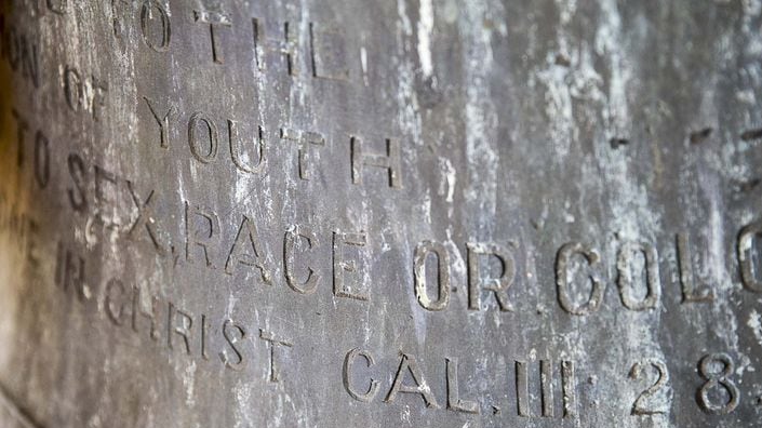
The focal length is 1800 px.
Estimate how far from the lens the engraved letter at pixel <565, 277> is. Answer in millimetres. 634 mm.
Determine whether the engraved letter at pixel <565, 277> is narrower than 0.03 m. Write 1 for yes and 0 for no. 1
